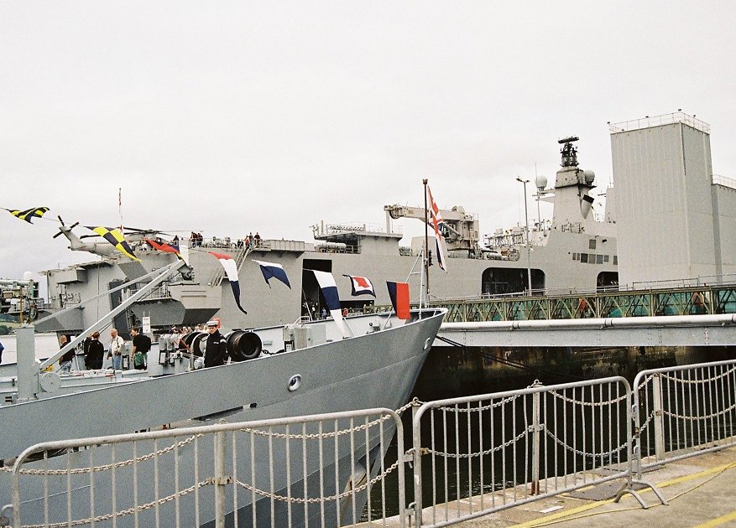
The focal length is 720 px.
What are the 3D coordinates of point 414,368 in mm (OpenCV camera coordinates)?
(1025, 2321, 15997)

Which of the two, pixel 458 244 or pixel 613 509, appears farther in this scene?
pixel 458 244

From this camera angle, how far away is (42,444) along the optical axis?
4.70 m

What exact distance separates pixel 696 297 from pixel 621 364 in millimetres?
20366

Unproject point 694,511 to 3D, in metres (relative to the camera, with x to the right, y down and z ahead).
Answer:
(3.03, 2.30, 6.69)

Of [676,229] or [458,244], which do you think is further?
[458,244]

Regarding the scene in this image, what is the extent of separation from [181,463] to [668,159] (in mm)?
27461

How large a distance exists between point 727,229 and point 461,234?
63.3 feet

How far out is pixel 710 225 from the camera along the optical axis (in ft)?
106

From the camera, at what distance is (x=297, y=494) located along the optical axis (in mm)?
12538

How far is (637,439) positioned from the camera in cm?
795

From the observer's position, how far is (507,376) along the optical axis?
3631 cm

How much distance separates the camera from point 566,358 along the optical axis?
38816 millimetres

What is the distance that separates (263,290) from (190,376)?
2748 cm

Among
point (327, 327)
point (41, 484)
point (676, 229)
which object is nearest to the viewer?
point (41, 484)

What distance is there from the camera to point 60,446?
15.6ft

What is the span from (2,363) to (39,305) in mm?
21181

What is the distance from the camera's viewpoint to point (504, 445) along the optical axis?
282 inches

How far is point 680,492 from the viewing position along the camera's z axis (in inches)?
290

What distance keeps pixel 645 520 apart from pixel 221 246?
32.1 meters

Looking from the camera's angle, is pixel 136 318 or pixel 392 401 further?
pixel 136 318

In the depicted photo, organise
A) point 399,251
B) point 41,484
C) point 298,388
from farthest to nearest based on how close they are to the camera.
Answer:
point 399,251 → point 298,388 → point 41,484

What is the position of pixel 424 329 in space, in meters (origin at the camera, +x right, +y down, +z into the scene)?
(1.22, 1.43, 15.65)
